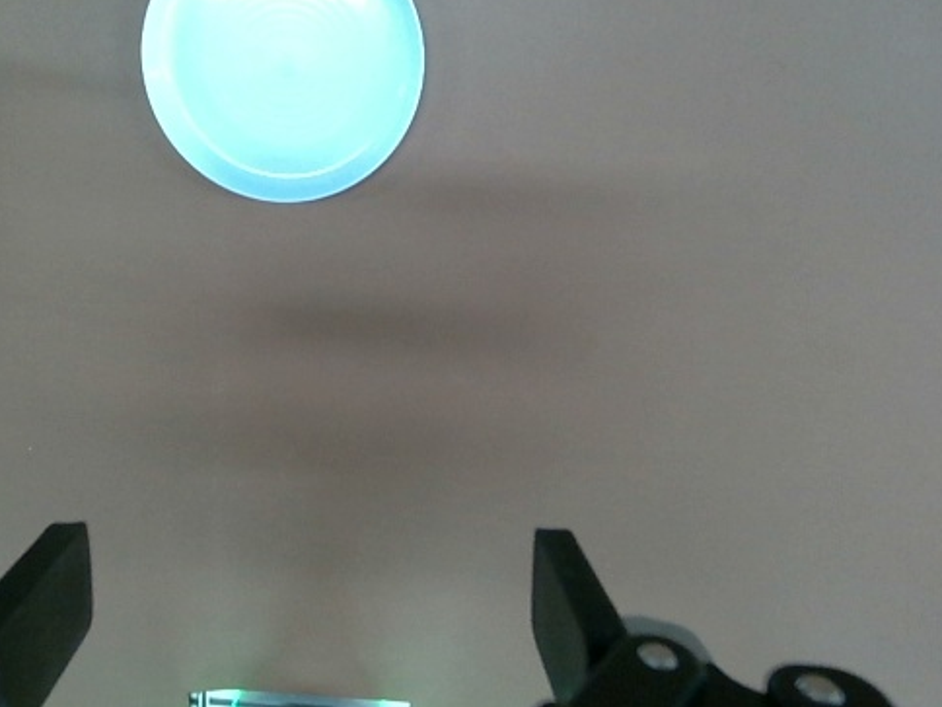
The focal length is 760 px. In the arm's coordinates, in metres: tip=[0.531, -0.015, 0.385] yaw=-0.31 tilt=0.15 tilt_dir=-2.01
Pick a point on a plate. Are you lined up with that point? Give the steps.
Plate: at (283, 41)
Spot straight below the gripper: (358, 214)
Offset right in the image ≈ -0.049 m
Offset up in the image ≈ 0.119 m
Image right, in the arm's axes = (cos(yaw), sin(yaw)) = (cos(-0.31), sin(-0.31)) = (0.952, -0.305)
Image up, in the arm's axes = (-sin(yaw), cos(yaw)) = (0.305, 0.952)
Move = offset right · image right + offset up · image up = -0.049 · (0.952, -0.305) + 0.119 · (0.305, 0.952) = (-0.010, 0.128) m
Goal = tip + move = (0.531, -0.015) + (-0.010, 0.128) = (0.521, 0.113) m
Length of the move = √((-0.010)² + 0.128²) = 0.128 m
Lined up (within 0.02 m)? 0.128 ≥ 0.02, so no
